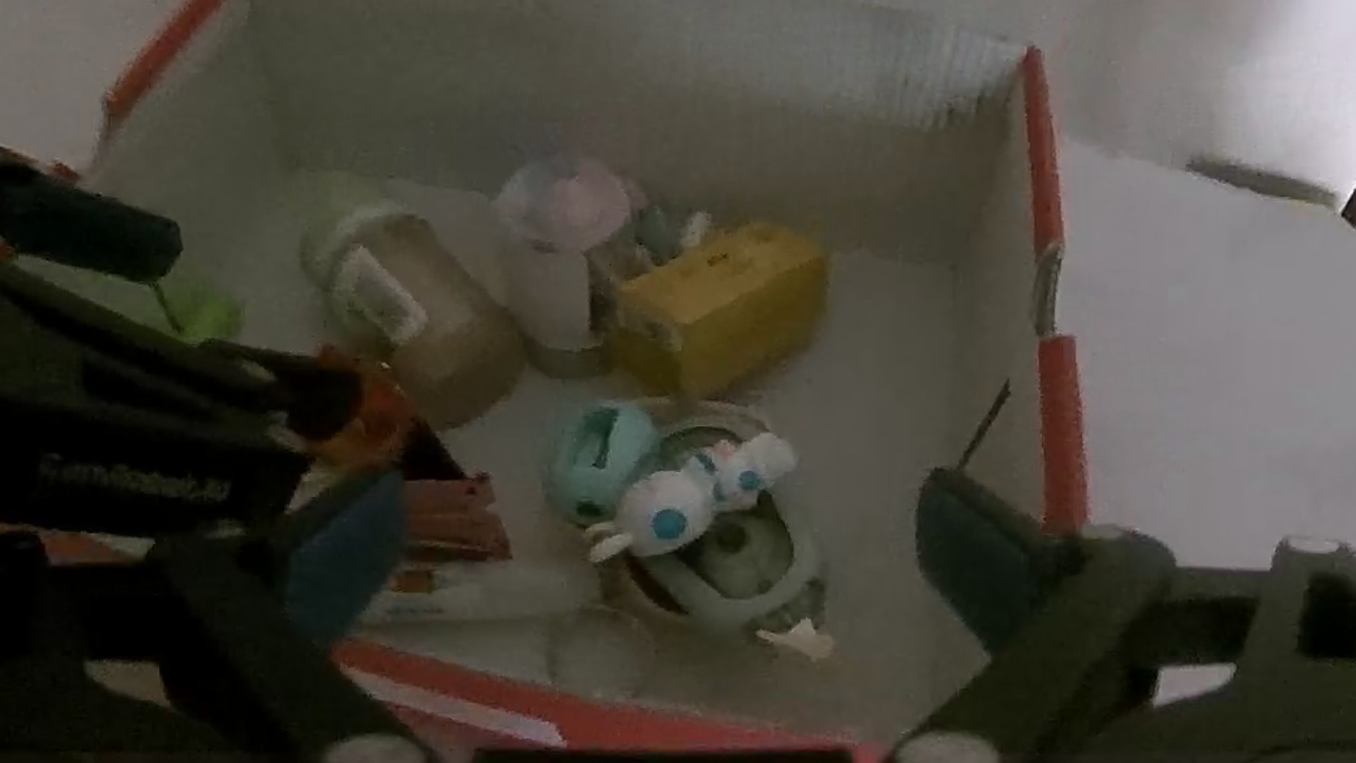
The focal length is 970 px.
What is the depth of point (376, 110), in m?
0.347
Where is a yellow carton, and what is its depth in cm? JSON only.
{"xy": [733, 303], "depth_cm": 28.2}
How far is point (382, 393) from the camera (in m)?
0.270
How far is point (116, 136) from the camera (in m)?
0.253
